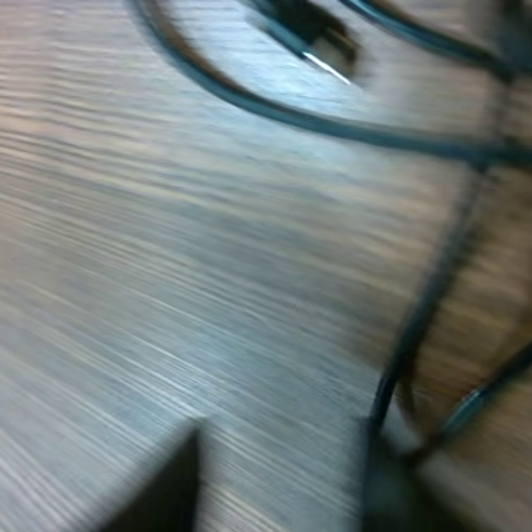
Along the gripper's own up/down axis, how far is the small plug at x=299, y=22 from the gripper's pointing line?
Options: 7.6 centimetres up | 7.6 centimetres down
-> 7.6 centimetres up
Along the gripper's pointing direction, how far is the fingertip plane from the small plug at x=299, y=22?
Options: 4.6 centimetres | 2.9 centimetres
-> 4.6 centimetres
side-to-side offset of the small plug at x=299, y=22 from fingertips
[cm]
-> 0.2 centimetres to the right
